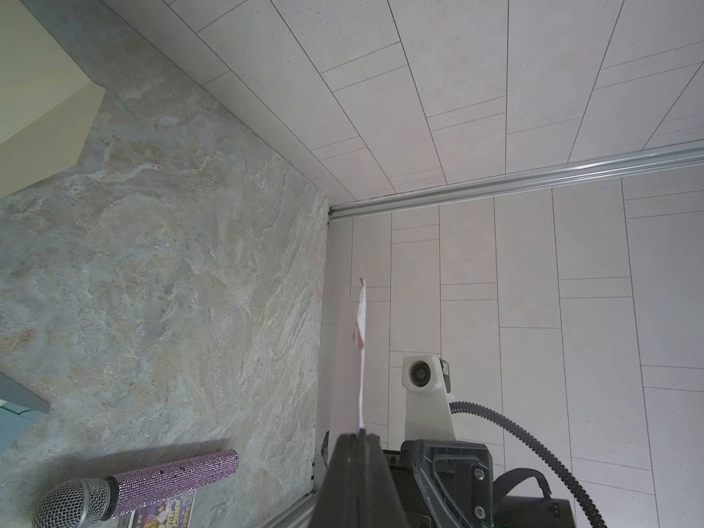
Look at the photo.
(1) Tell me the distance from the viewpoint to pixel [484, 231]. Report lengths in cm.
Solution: 68.5
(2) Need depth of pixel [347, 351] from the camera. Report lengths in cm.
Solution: 11.0
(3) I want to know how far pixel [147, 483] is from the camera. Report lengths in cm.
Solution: 34.5
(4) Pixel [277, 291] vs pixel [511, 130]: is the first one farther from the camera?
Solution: Yes
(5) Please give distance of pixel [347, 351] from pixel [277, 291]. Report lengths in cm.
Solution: 53.4
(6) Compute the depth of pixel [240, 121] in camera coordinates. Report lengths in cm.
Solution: 56.0
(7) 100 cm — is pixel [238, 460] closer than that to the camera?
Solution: Yes
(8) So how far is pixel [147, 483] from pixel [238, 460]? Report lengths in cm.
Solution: 18.5
